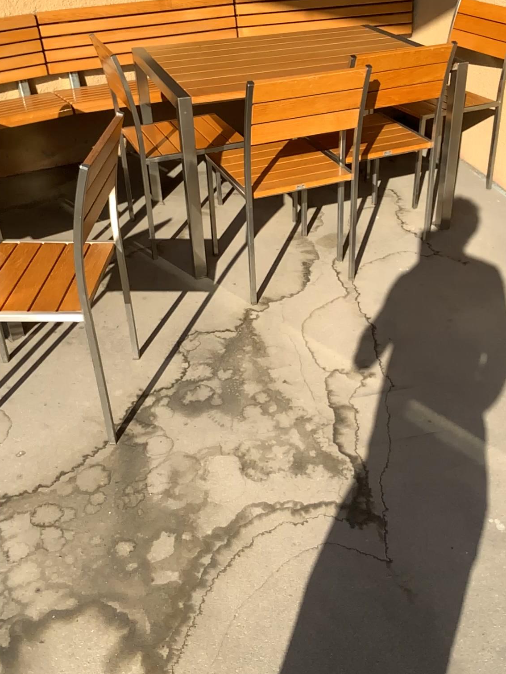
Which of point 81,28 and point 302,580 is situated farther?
point 81,28

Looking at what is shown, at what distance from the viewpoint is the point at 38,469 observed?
206cm

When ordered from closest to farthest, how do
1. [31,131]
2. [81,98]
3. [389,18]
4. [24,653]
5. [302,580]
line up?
[24,653], [302,580], [81,98], [31,131], [389,18]

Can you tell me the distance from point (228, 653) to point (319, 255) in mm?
1858

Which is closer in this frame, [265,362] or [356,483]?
[356,483]

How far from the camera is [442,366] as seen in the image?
2384mm

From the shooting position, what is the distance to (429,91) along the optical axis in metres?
2.71

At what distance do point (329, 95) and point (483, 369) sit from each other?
3.49 ft

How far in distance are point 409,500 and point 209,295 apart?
4.08 ft

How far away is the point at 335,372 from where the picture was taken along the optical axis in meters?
2.39

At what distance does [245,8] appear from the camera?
3990 millimetres

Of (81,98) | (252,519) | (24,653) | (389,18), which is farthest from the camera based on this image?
(389,18)

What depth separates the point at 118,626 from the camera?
1.64 meters

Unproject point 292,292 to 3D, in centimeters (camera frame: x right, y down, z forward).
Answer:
(16, -18, 283)

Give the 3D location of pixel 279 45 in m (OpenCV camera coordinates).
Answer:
(0.12, -1.34, 3.24)

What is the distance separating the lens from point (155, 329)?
2.64 metres

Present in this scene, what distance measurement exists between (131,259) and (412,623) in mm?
2024

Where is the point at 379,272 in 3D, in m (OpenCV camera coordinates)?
(0.52, -0.27, 2.95)

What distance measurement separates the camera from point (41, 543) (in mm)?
1846

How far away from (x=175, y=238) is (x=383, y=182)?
121cm

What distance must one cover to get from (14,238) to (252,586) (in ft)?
6.98

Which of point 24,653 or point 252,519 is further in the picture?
point 252,519

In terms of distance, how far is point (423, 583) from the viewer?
169 centimetres
